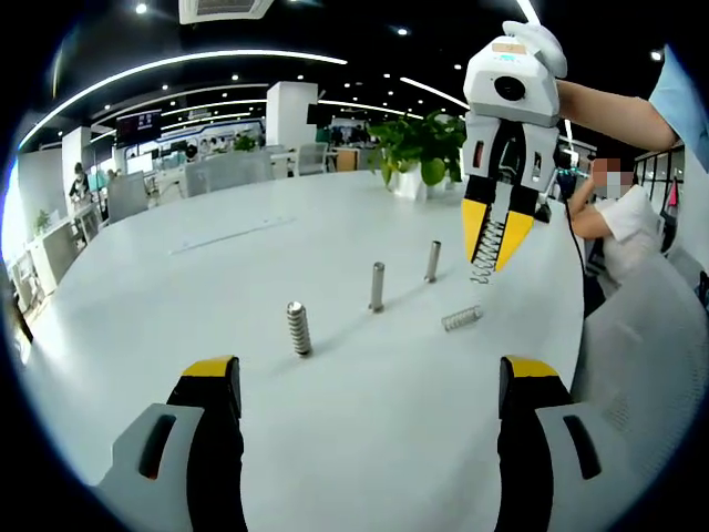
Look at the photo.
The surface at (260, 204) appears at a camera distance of 25.2 inches.
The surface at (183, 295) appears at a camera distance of 10.1 inches.
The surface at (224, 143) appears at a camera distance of 173.5 inches.
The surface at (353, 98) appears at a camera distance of 202.6 inches.
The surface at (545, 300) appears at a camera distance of 10.6 inches.
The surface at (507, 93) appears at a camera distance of 4.4 inches.
